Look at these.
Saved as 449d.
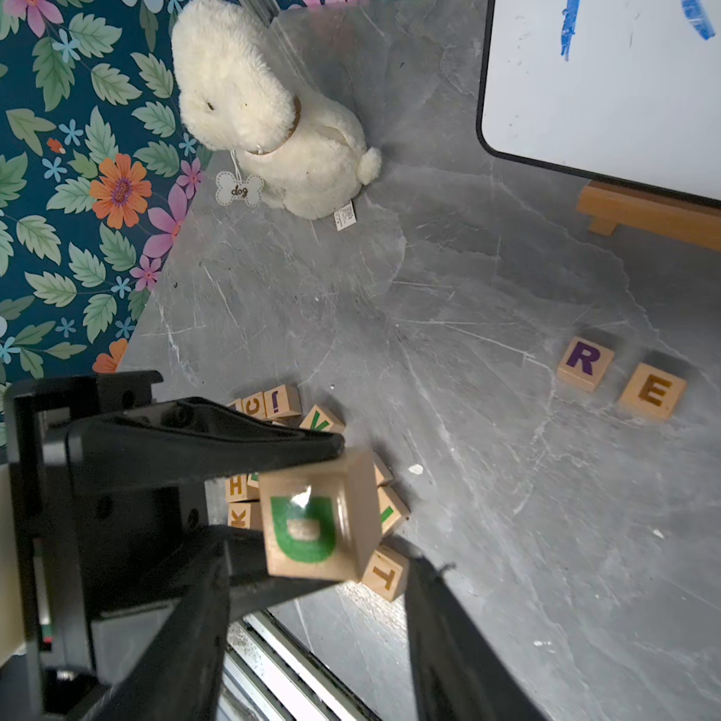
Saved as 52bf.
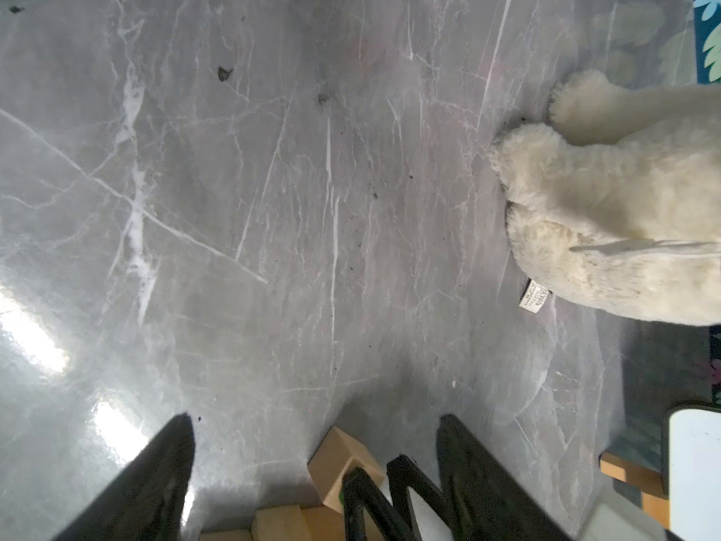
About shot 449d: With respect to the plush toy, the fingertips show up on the right side of the frame.
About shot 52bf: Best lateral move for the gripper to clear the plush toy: left.
